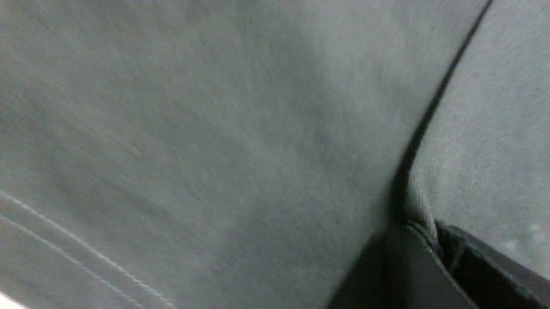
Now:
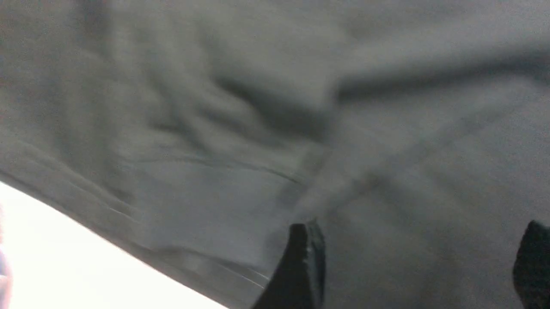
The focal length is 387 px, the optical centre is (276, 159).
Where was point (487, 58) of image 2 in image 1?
out of view
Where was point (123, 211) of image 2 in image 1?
out of view
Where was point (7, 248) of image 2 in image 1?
out of view
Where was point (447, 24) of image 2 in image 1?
out of view
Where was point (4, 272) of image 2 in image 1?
out of view
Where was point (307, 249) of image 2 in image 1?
on the gripper
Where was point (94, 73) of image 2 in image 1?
out of view
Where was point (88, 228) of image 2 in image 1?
out of view
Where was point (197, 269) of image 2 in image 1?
out of view
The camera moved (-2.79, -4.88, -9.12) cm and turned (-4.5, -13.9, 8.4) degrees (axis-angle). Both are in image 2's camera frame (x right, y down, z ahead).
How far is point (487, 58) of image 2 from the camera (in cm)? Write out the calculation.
Match in image 1: out of view, so can't triangulate
Depth by eye ~ 18.6 cm
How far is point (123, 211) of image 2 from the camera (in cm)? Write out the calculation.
Match in image 1: out of view, so can't triangulate
Depth by eye ~ 23.0 cm
